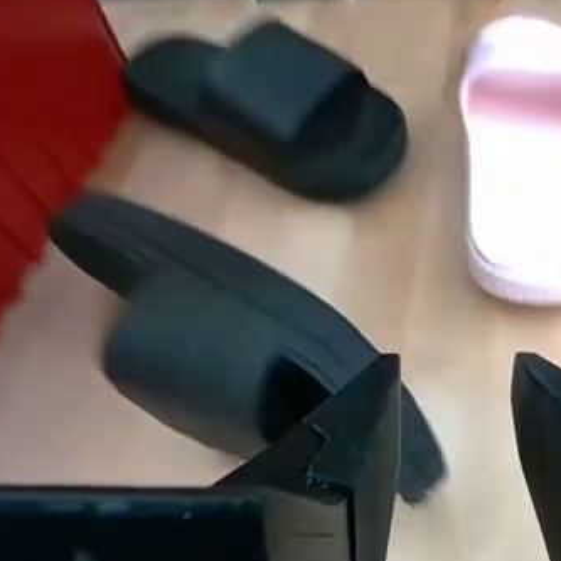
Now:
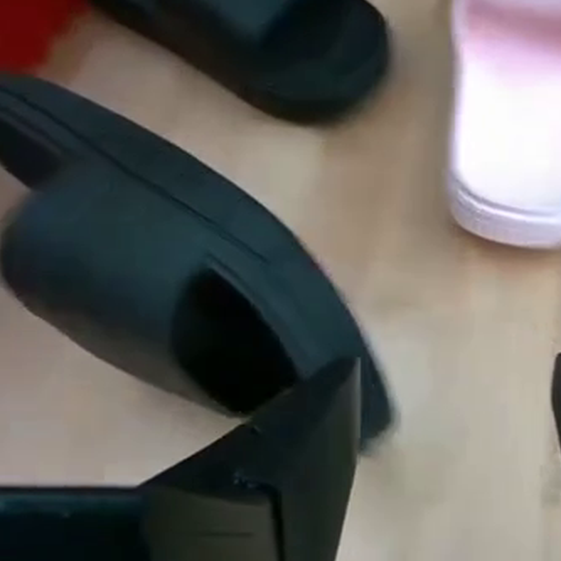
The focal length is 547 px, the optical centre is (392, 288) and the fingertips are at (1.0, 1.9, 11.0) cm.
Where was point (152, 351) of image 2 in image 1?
[238, 428]
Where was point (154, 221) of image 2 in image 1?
[230, 318]
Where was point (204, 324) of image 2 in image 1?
[279, 401]
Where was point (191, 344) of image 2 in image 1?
[272, 421]
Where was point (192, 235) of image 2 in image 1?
[265, 328]
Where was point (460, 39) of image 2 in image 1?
[468, 123]
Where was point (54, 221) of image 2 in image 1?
[147, 325]
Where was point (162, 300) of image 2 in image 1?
[245, 386]
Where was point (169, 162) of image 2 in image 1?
[236, 265]
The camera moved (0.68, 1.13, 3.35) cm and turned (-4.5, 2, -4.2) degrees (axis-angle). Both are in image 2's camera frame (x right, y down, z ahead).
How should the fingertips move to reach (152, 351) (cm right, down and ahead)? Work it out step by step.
Match in image 1: (238, 428)
Lens distortion: small
With the camera's turn undone = (238, 428) rotated by (4.5, -2, 4.2) degrees = (212, 372)
Disparity in x = 212 - 152 = 60 px
Pixels from centre = 212 - 392 = -180 px
Depth = (focal length * move right - pixels from centre * move ahead) / disparity = (547 * 0.68 - (-180) * 3.35) / 60 = (371.96 - (-603)) / 60 = 974.96 / 60 = 16.2 cm
Right of the camera = (x - centre x) * depth / focal length = (152 - 392) * 16.2 / 547 = -7.1 cm
Down from the camera = (y - centre y) * depth / focal length = (351 - 288) * 16.2 / 547 = 1.9 cm
Offset = (right, down, depth) - fingertips = (-7.1, 1.9, 16.2) - (1.0, 1.9, 11.0) = (-8.1, 0.0, 5.2) cm
Would closing now pinch that exact spot? no
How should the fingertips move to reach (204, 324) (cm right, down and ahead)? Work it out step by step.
Match in image 1: (279, 401)
Lens distortion: small
With the camera's turn undone = (279, 401) rotated by (4.5, -2, 4.2) degrees = (254, 348)
Disparity in x = 254 - 204 = 50 px
Pixels from centre = 254 - 392 = -138 px
Depth = (focal length * move right - pixels from centre * move ahead) / disparity = (547 * 0.68 - (-138) * 3.35) / 50 = (371.96 - (-462.3)) / 50 = 834.26 / 50 = 16.7 cm
Right of the camera = (x - centre x) * depth / focal length = (204 - 392) * 16.7 / 547 = -5.7 cm
Down from the camera = (y - centre y) * depth / focal length = (324 - 288) * 16.7 / 547 = 1.1 cm
Offset = (right, down, depth) - fingertips = (-5.7, 1.1, 16.7) - (1.0, 1.9, 11.0) = (-6.7, -0.8, 5.7) cm
Would closing now pinch that exact spot? no
